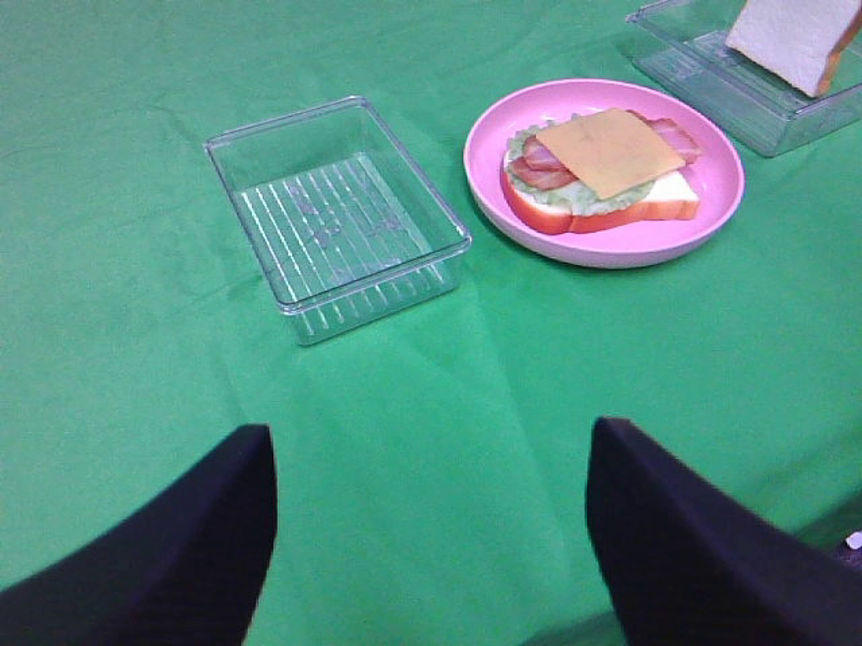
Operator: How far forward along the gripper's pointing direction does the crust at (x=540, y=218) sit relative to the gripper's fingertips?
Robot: 377 millimeters
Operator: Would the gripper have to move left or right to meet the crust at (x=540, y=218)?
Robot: Right
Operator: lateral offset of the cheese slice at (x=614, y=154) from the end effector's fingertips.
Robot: Right 150 millimeters
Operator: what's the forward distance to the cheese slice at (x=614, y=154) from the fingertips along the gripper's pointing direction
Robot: 417 millimeters
